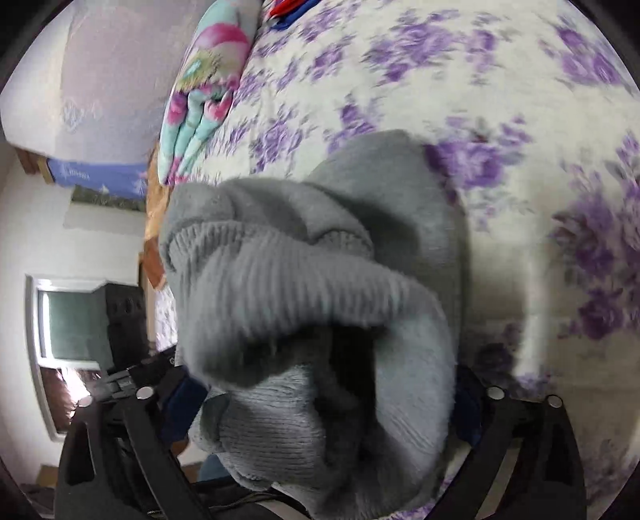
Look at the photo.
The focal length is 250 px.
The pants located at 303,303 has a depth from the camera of 6 centimetres.
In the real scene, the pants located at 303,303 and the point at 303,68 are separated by 25 centimetres, point to point.
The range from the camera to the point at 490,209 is 8 centimetres.
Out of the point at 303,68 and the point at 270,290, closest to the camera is the point at 270,290.
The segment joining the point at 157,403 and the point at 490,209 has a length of 15 centimetres.
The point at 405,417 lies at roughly 7 centimetres from the camera.
